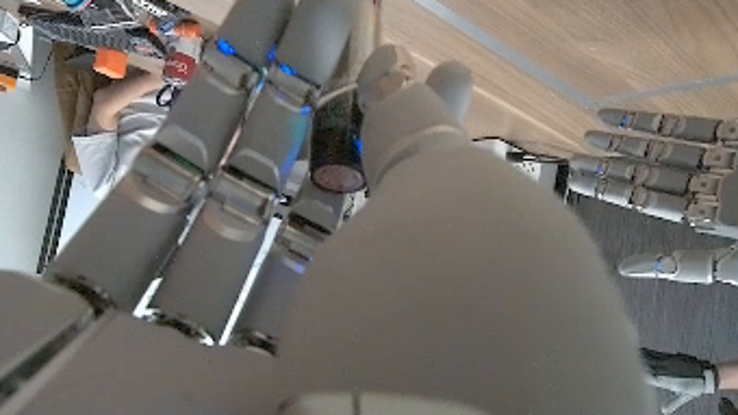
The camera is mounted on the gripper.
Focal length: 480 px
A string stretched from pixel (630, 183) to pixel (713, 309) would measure 1.59 m.
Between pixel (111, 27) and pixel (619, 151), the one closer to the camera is pixel (619, 151).
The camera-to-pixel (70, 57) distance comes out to 1.57 m.
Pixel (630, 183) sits 0.43 m from the camera.
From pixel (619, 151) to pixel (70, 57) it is 1.71 m.
